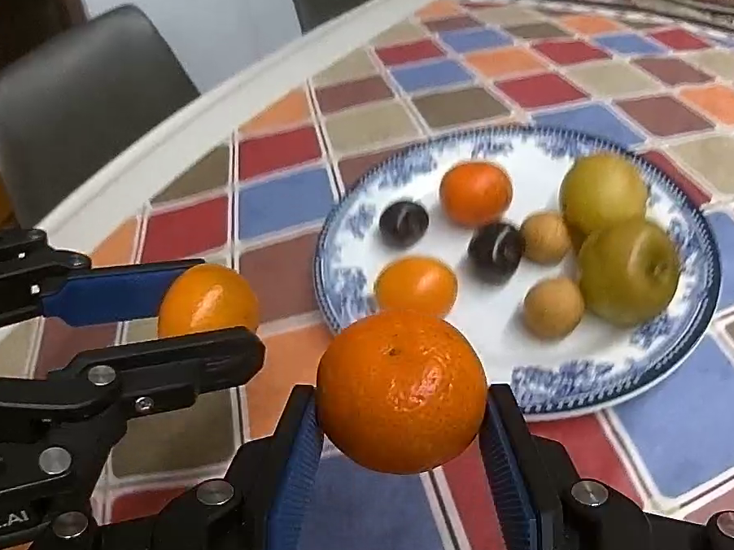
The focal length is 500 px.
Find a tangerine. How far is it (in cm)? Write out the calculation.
Position in the image: (399, 380)
Opposite edges: (316, 385), (485, 399)
Span in pixels = sqrt((485 - 316)^2 + (399 - 385)^2) = 170 px
Physical span: about 3.6 cm
Depth = focal length * physical span / span in pixels = 500 * 3.6 / 170 = 10.6 cm
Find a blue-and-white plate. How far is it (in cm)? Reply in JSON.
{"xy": [598, 365], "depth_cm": 19.6}
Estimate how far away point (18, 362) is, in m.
0.255
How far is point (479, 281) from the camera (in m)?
0.250
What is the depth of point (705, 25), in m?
0.511
